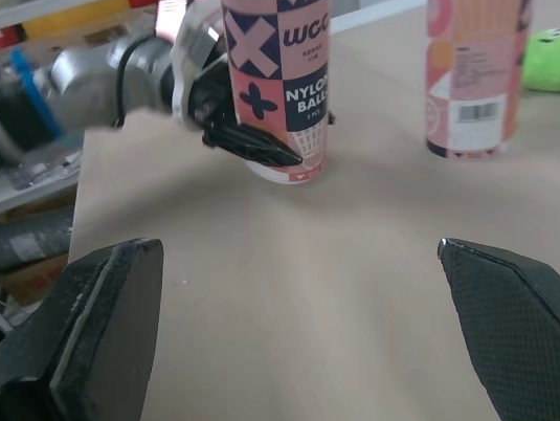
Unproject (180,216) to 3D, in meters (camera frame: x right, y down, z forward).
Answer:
(-0.085, 0.005, 0.345)

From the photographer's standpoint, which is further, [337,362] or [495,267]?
[337,362]

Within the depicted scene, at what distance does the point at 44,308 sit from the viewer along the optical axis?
62mm

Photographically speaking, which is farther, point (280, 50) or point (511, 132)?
point (511, 132)

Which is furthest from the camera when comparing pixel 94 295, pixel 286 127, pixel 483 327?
pixel 286 127

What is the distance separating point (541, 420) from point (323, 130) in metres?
0.258

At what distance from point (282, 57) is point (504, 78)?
0.159 metres

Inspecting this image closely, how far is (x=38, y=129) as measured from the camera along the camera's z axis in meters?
0.329

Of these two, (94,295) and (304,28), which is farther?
(304,28)

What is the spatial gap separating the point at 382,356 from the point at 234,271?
0.375 feet

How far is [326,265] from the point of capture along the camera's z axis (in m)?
0.265

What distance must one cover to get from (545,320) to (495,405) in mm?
26

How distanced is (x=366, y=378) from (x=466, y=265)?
127 mm

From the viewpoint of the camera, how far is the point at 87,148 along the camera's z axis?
513 mm

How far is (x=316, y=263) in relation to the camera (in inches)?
10.53

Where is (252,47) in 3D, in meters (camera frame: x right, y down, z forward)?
(-0.017, -0.100, 0.253)

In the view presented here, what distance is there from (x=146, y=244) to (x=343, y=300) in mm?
174

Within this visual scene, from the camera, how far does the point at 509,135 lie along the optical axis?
32.0 cm

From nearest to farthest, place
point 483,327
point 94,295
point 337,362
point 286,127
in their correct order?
point 94,295 < point 483,327 < point 337,362 < point 286,127

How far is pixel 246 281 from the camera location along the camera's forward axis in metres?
0.268

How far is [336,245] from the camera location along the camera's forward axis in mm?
278

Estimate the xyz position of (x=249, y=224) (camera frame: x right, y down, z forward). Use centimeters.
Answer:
(-2.4, 1.1, 31.6)

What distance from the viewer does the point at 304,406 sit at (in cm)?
19.1
